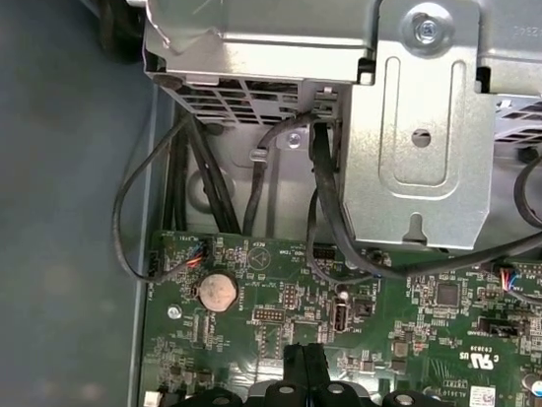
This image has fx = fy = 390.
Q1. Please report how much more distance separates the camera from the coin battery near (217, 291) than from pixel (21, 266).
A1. approx. 8.8cm

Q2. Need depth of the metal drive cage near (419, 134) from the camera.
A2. approx. 12.8cm

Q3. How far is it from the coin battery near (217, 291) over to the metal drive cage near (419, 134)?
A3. approx. 13.2cm

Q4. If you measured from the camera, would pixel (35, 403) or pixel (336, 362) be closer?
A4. pixel (35, 403)

